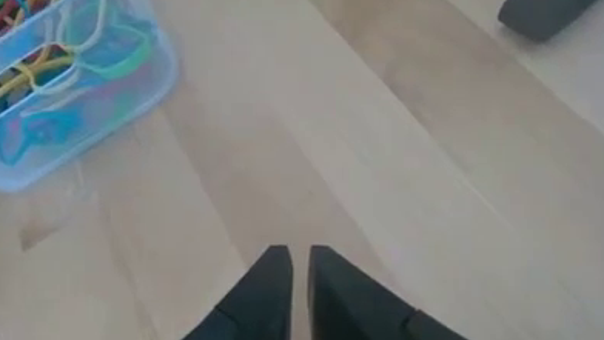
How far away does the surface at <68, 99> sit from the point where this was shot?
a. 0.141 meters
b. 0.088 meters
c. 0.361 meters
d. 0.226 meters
d
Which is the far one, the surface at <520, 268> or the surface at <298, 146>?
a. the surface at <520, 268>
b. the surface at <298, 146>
b
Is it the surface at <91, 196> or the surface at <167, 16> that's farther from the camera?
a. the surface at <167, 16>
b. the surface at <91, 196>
a
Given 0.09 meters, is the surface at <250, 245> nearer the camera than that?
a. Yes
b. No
b
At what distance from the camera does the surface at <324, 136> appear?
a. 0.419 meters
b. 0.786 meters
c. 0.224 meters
c
